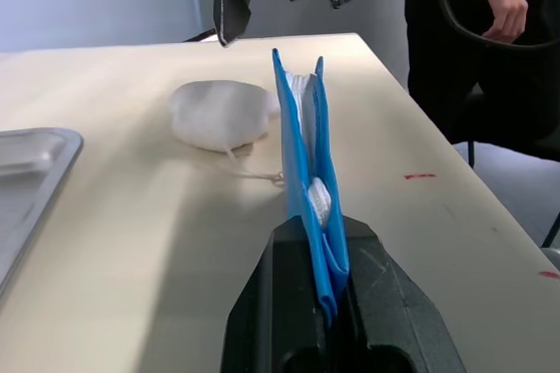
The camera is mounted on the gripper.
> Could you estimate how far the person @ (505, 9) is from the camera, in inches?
roughly 31.2 in
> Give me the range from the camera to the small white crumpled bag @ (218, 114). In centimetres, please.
roughly 28.8 cm
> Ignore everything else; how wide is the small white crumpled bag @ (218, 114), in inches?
roughly 3.1 in
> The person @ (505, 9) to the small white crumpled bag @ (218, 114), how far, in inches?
roughly 30.6 in
